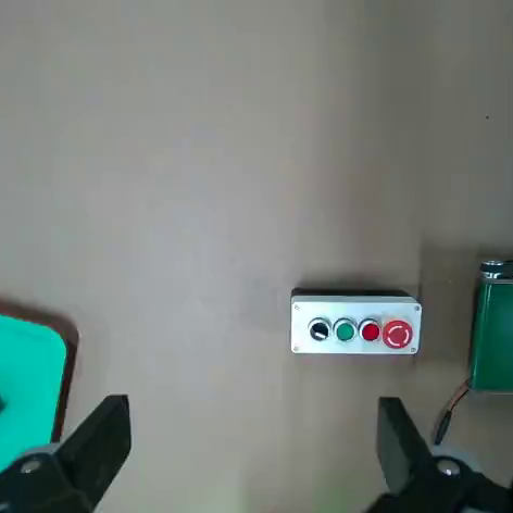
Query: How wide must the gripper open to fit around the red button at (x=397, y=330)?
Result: about 4 centimeters
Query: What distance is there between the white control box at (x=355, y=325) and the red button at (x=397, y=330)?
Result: about 5 centimeters
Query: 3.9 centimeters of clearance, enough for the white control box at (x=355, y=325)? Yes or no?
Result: no
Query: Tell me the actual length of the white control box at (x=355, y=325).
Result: about 17 centimeters
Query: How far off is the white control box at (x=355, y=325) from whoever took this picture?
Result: about 55 centimeters
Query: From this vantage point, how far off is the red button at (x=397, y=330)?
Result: about 54 centimeters
